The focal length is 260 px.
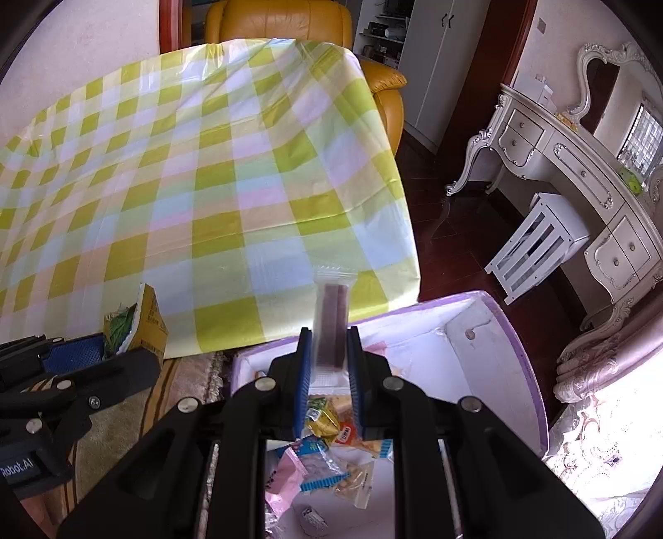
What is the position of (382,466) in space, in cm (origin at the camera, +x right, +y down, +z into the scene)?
(6.4, 23.7, 24.3)

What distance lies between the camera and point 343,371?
0.112 meters

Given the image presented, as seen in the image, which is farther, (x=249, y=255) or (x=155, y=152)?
(x=155, y=152)

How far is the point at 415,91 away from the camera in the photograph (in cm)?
161.1

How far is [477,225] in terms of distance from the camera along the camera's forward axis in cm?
131.8

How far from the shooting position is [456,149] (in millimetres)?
1330

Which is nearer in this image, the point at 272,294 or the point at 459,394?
the point at 272,294

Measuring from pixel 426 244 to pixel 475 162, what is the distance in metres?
0.712

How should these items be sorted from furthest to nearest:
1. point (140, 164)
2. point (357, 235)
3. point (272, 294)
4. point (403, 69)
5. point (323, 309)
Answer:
point (403, 69)
point (140, 164)
point (357, 235)
point (272, 294)
point (323, 309)

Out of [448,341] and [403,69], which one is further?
[403,69]

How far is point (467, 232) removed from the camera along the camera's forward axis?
49.78 inches

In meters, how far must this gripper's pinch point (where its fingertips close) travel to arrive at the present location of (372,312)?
0.107

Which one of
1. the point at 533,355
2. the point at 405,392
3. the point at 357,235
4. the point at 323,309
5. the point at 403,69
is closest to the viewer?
the point at 405,392

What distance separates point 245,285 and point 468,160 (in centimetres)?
143.9

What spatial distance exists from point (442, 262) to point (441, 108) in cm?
122.9

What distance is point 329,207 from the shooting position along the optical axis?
11.14 inches

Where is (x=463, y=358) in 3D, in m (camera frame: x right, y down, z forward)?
(0.202, 0.129, 0.335)

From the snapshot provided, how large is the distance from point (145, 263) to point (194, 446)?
231mm

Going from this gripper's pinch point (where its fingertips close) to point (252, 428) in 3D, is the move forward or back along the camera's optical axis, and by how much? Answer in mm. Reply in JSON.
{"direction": "back", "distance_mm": 71}

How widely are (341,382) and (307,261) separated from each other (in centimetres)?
14.6

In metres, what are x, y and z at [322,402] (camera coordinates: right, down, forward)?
(-0.009, 0.134, 0.241)

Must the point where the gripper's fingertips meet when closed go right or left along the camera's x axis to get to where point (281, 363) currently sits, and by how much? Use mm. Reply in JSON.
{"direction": "left", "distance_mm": 20}

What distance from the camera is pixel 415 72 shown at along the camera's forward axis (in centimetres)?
151.7

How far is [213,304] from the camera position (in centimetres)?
20.4

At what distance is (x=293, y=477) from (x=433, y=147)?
6.750ft

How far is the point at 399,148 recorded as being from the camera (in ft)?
5.571

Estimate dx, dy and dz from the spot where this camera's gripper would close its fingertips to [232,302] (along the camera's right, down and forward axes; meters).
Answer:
(-0.085, -0.012, 0.078)
